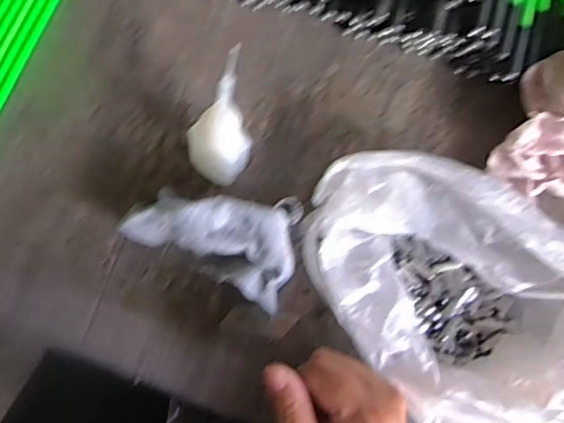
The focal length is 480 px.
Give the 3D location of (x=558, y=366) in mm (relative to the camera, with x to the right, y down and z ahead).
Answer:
(159, 93, 301)

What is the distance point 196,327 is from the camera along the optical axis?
0.313 meters

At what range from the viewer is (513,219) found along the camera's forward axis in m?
0.302

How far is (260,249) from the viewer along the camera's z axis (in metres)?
0.287

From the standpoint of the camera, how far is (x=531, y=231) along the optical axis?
0.985ft

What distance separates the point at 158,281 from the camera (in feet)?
1.031

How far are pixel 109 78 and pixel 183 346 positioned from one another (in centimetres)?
19.6

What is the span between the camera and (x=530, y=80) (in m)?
0.356

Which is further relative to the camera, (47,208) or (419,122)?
(419,122)

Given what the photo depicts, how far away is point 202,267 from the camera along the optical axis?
29.5 cm

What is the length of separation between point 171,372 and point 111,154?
156 mm

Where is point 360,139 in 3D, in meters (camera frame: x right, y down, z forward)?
(0.052, -0.050, 0.358)

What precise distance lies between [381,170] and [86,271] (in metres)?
0.204

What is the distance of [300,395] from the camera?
10.09 inches

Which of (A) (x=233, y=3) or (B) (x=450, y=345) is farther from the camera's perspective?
(A) (x=233, y=3)

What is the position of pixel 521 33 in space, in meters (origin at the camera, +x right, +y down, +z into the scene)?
(0.155, -0.117, 0.357)

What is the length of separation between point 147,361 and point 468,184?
0.747ft

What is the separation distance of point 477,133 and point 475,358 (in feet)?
0.516

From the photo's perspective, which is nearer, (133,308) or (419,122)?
(133,308)

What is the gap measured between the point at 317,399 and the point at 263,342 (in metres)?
0.070

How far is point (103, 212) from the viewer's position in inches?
12.49
